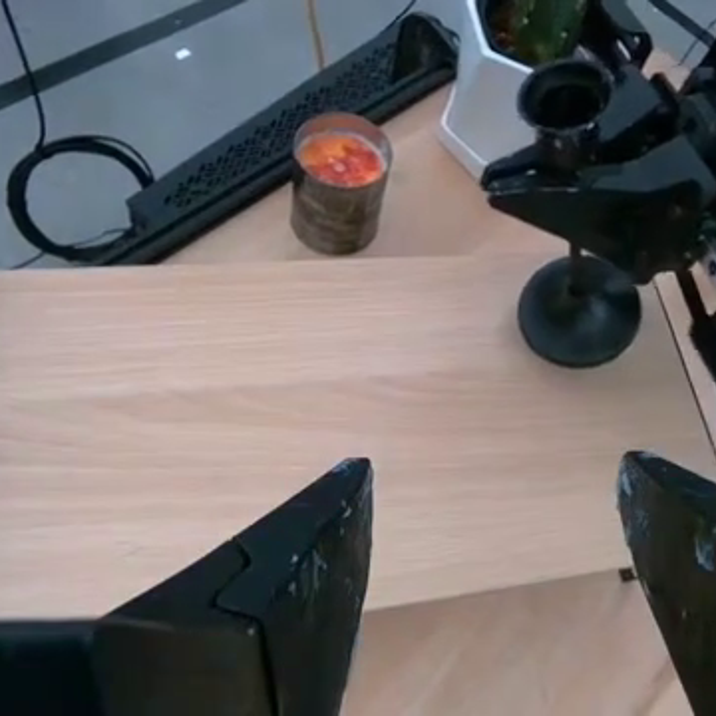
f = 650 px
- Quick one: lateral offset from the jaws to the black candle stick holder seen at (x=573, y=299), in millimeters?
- For the black candle stick holder seen at (x=573, y=299): 70 millimeters to the right.
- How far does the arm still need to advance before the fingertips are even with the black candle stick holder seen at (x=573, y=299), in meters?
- 0.264 meters ahead.
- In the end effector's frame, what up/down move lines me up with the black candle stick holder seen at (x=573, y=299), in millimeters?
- The gripper's vertical error to the black candle stick holder seen at (x=573, y=299), expressed in its own frame, is 36 millimeters down.
